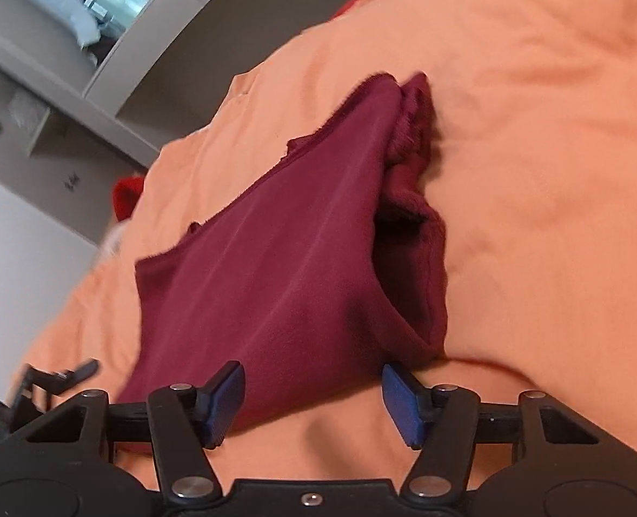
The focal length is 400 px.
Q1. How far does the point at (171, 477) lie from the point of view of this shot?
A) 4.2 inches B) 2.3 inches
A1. B

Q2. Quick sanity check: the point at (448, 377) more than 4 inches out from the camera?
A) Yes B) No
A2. A

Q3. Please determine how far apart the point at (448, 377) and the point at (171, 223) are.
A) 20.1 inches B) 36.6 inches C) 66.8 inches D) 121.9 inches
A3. A

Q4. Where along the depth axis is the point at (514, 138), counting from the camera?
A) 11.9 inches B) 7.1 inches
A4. B

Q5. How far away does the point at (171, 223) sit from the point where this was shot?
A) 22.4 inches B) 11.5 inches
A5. A

